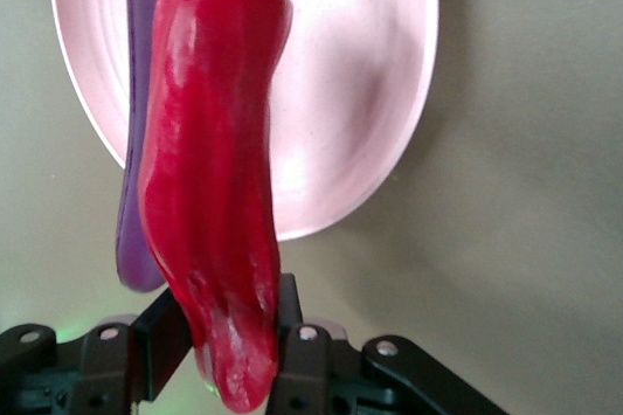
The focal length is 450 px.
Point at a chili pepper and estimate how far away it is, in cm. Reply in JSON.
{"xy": [223, 19], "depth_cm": 9.5}
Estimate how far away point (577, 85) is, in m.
0.143
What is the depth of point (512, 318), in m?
0.180
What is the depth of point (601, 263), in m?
0.156
